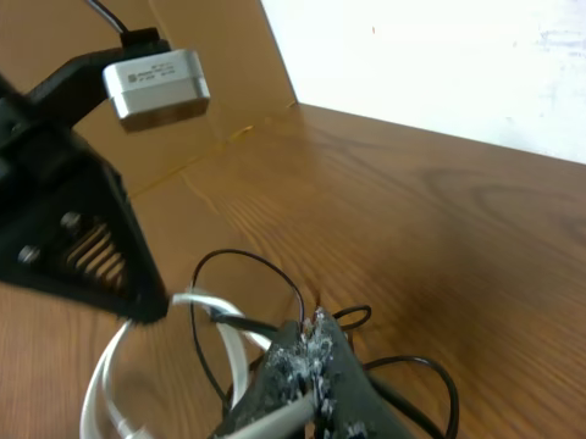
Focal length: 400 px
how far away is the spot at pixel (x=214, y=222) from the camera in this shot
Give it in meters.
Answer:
0.665 meters.
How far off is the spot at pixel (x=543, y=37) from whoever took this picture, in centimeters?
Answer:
I'd say 42.1 centimeters.
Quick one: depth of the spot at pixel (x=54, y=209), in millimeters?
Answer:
Depth: 168 millimeters.
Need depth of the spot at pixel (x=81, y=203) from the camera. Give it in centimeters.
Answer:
I'd estimate 17.2 centimeters.
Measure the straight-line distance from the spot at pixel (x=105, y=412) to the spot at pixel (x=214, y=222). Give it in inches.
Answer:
Straight line: 12.6 inches.
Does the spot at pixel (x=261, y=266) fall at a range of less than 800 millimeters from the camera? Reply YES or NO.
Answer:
YES
